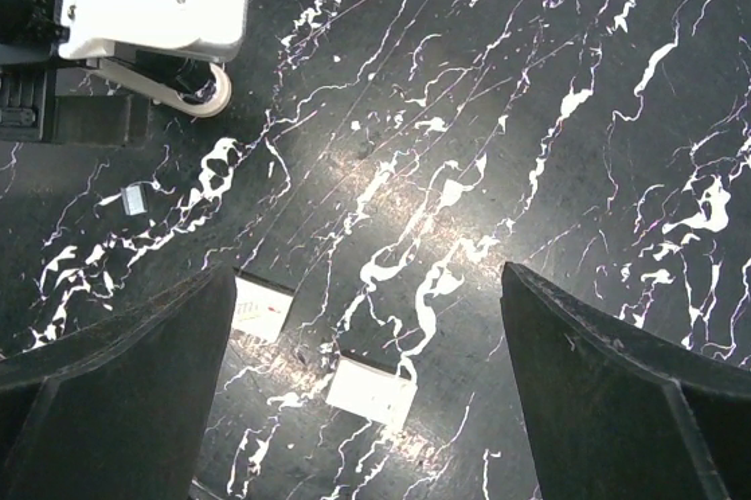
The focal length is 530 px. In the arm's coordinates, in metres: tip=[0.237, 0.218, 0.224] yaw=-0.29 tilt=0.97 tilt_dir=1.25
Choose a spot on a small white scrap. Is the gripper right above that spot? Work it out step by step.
Small white scrap: at (363, 390)
Spot straight below the gripper: (358, 267)
Gap right in the image ≈ 0.004 m
Gap up in the image ≈ -0.078 m
Image right, in the arm's axes = (cos(yaw), sin(yaw)) = (cos(-0.29), sin(-0.29)) = (0.958, -0.286)
Image up, in the arm's axes = (-sin(yaw), cos(yaw)) = (0.286, 0.958)
Move = gap right × image right + gap up × image up = 0.004 × (0.958, -0.286) + (-0.078) × (0.286, 0.958) = (-0.018, -0.076) m
New position = tip + move = (0.237, 0.218) + (-0.018, -0.076) = (0.219, 0.142) m
Distance to move = √((-0.018)² + (-0.076)²) = 0.078 m
Lined up (within 0.02 m)? 0.078 ≥ 0.02, so no
